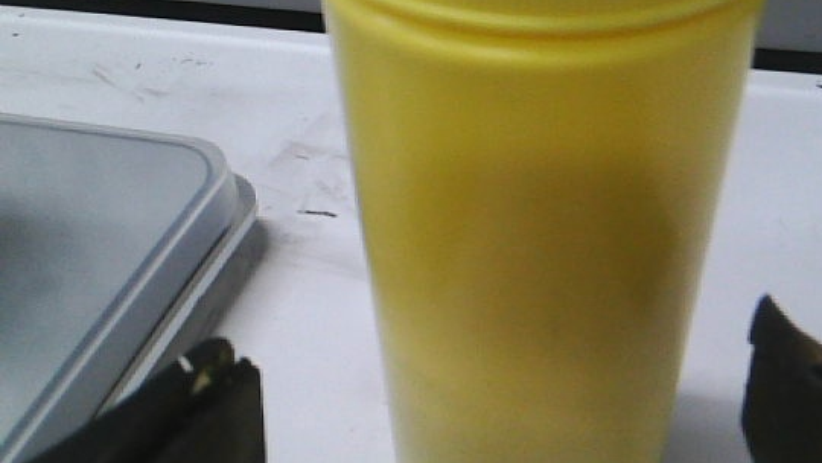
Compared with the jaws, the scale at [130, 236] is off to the left.
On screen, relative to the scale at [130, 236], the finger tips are lower.
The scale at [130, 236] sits 21.3 centimeters from the camera.
